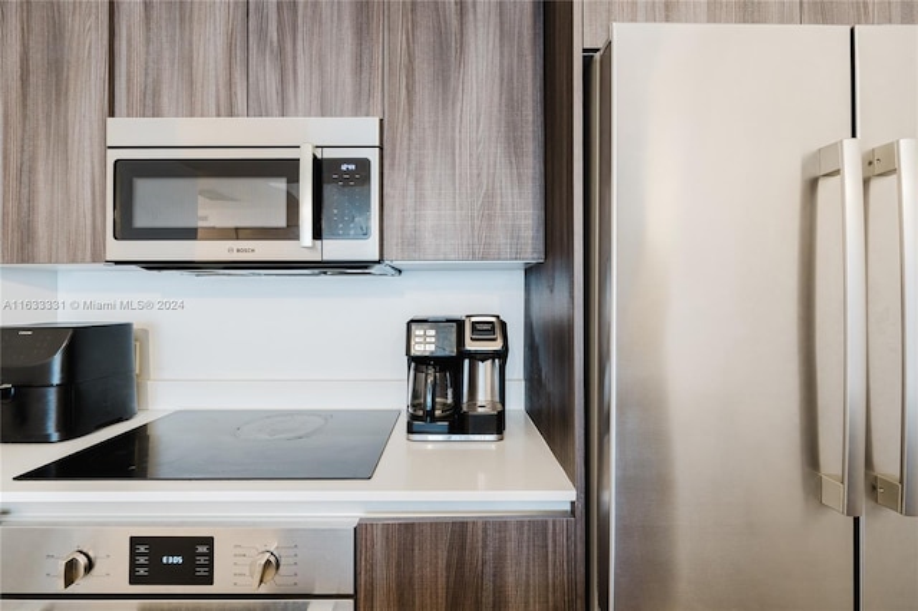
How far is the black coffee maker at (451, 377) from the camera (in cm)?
131.6
